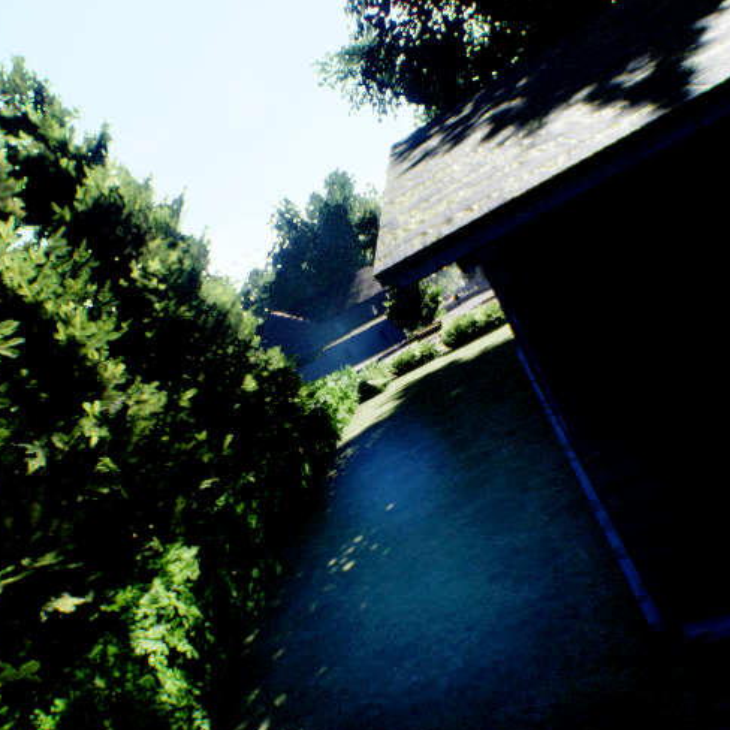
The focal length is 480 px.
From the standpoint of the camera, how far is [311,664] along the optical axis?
18.6 ft

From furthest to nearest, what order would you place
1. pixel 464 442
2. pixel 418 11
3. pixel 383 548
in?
pixel 418 11 → pixel 464 442 → pixel 383 548

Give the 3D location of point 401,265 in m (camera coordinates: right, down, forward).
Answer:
(0.18, -0.47, 2.34)

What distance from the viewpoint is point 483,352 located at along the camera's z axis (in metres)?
22.2

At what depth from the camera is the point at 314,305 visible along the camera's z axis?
226 ft

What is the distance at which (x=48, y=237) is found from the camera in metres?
12.8

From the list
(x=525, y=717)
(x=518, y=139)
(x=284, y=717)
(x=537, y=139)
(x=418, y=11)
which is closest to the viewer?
(x=537, y=139)

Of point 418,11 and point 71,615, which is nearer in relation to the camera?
point 71,615

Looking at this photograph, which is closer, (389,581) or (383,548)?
(389,581)

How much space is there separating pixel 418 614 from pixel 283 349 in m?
62.3

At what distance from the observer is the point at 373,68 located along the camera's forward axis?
2249 cm

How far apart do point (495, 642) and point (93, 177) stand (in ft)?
42.6

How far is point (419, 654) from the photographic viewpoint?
4971 millimetres

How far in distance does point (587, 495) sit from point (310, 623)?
4229 mm

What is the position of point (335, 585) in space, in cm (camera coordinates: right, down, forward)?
(-46, 353, 737)

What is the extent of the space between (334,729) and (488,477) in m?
5.04

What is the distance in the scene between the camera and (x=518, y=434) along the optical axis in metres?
9.94

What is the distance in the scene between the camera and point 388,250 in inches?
102

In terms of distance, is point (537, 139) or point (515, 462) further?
point (515, 462)

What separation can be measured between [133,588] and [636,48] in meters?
7.34

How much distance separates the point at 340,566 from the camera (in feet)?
26.1

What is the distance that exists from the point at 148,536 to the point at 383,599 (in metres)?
4.55

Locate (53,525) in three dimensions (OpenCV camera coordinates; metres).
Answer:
(-3.89, 2.02, 5.80)
